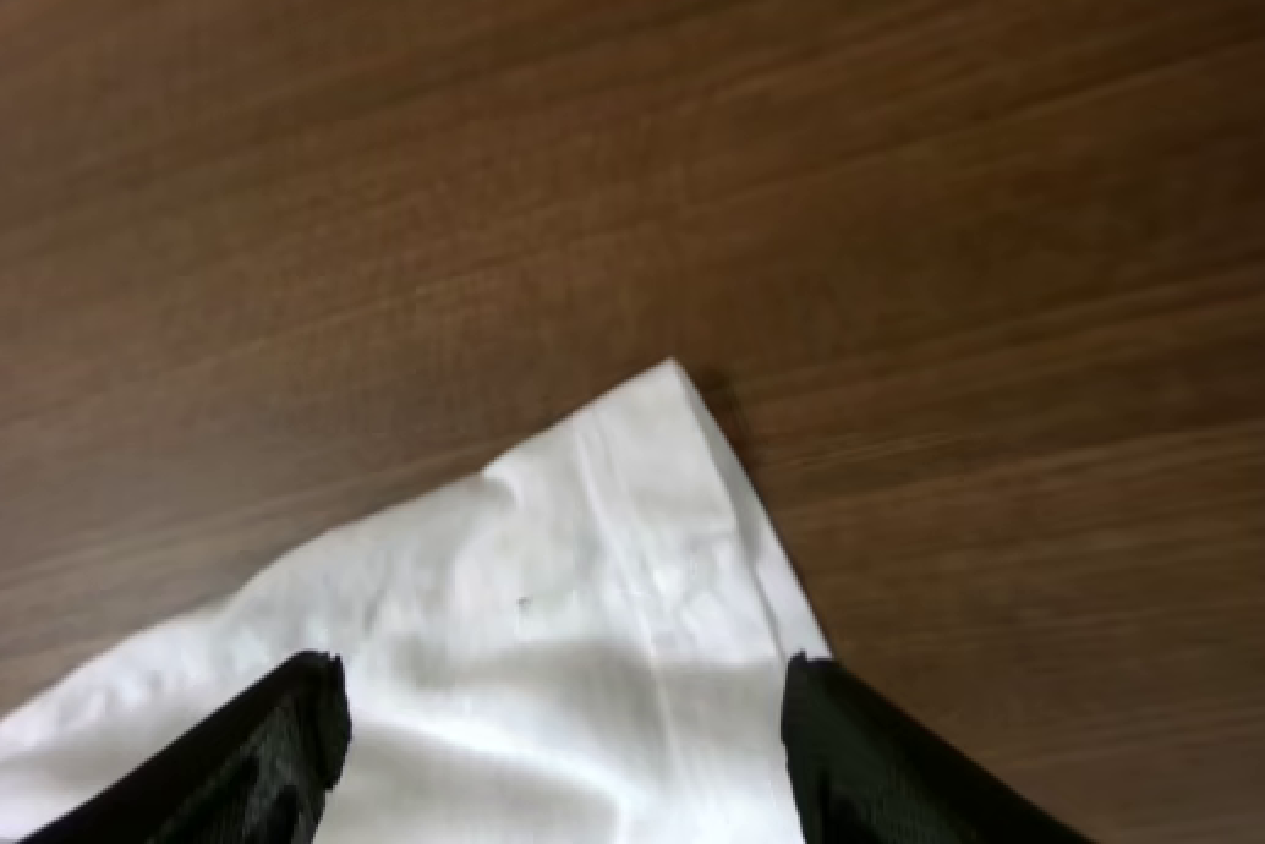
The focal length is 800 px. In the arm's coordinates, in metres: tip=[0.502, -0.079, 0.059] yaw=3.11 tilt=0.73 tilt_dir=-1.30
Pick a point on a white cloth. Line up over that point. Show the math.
White cloth: at (559, 612)
Going straight down, the gripper lands at: (655, 661)
Error right in the image ~ -0.020 m
Error up in the image ~ 0.010 m
Image right, in the arm's axes = (cos(yaw), sin(yaw)) = (cos(3.11), sin(3.11)) = (-1.000, 0.032)
Image up, in the arm's axes = (-sin(yaw), cos(yaw)) = (-0.032, -1.000)
Move = error right * image right + error up * image up = -0.020 * (-1.000, 0.032) + 0.010 * (-0.032, -1.000) = (0.020, -0.011) m
New position = tip + move = (0.502, -0.079) + (0.020, -0.011) = (0.522, -0.090) m
Length of the move = sqrt(0.020**2 + (-0.011)**2) = 0.023 m
Lined up before the move (within 0.02 m)? 0.023 >= 0.02, so no
